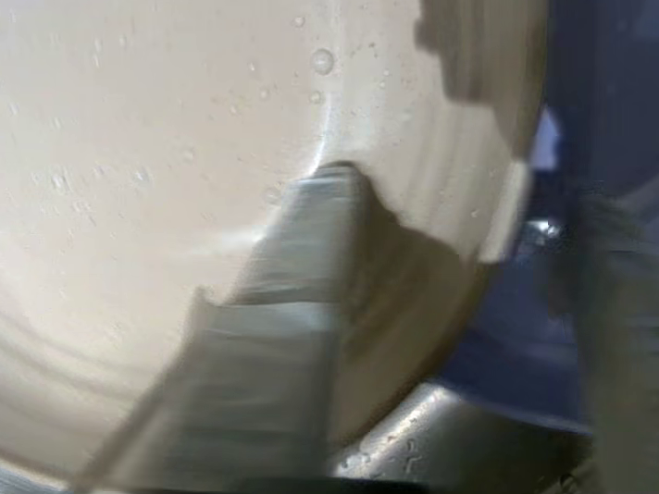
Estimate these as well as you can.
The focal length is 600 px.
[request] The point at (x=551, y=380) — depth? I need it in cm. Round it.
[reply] About 14 cm from the camera.
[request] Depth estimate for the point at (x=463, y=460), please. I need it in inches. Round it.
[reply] I'd estimate 6 in.
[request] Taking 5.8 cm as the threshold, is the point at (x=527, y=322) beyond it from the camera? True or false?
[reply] True
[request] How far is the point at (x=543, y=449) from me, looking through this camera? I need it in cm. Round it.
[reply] Maybe 16 cm.
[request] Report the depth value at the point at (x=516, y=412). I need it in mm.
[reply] Maybe 143 mm.
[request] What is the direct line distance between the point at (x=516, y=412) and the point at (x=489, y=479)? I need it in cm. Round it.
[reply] About 3 cm, straight-line.
